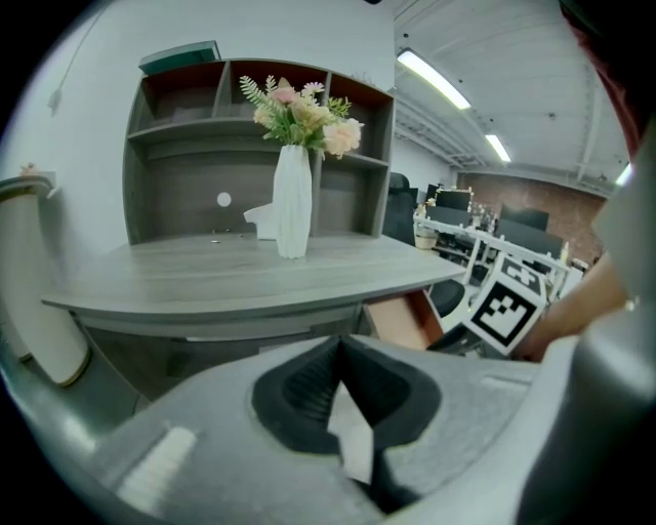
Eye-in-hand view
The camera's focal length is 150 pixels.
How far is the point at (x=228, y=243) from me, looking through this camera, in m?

0.355 m, roughly.

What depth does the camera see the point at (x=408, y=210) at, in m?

Somewhere near 1.064 m.

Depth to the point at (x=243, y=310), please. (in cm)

The camera is 15.1 cm from the point at (x=243, y=310).

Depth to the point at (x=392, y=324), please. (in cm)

Estimated at 33.7 cm.

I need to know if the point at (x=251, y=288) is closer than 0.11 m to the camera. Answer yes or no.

no

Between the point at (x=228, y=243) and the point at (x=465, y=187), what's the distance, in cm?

571.7 cm

